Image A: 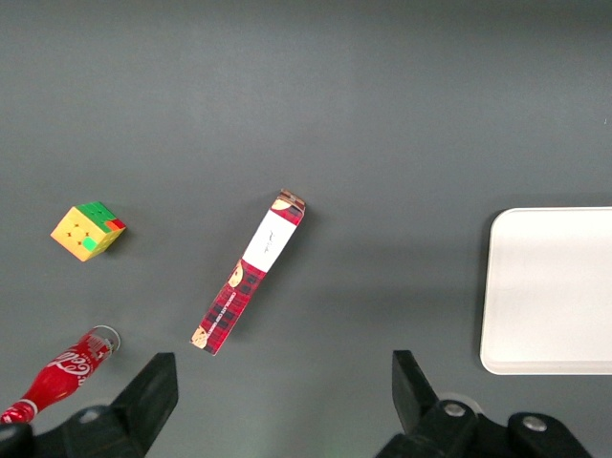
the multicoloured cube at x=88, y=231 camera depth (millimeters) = 494
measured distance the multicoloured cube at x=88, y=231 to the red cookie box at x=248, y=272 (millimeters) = 227
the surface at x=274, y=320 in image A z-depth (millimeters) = 576
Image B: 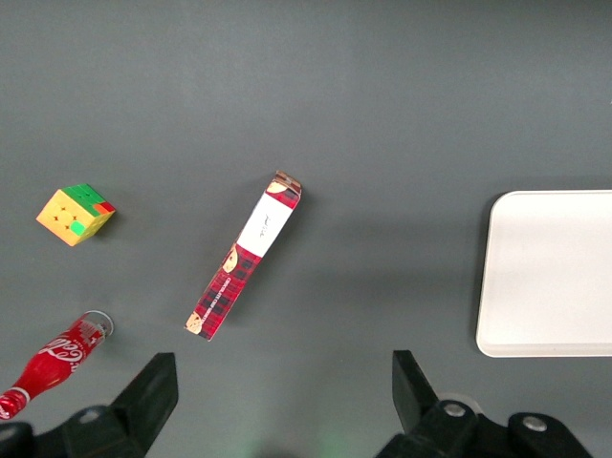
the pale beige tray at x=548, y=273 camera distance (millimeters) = 556
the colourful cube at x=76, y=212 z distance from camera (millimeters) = 475
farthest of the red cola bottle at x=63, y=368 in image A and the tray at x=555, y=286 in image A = tray
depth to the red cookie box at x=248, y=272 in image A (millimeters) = 468
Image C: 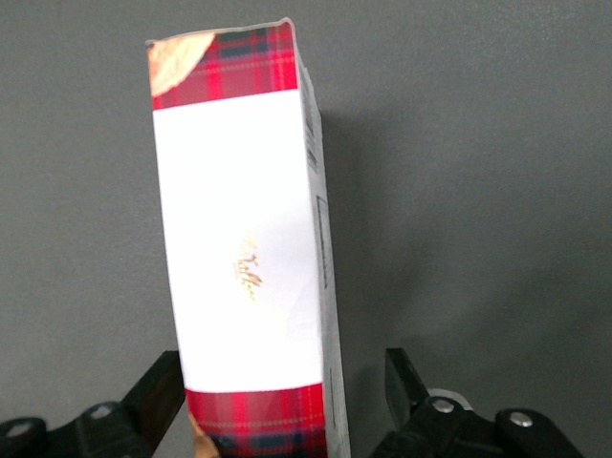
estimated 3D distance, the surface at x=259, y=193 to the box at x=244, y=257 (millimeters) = 16
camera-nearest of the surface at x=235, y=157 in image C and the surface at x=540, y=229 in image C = surface at x=235, y=157 in image C
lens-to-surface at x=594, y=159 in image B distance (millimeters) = 513
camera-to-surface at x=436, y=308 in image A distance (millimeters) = 567
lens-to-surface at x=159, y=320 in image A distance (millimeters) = 579
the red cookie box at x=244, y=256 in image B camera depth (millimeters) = 457
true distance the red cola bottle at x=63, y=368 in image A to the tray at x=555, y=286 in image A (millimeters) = 696
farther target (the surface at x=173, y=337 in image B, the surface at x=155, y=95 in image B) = surface at x=173, y=337 in image B
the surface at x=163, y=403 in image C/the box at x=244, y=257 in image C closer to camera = box at x=244, y=257 in image C
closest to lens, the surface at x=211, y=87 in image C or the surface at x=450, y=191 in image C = surface at x=211, y=87 in image C
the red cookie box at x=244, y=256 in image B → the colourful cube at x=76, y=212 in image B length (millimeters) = 227
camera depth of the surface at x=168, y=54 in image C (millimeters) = 91
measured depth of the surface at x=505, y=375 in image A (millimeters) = 588
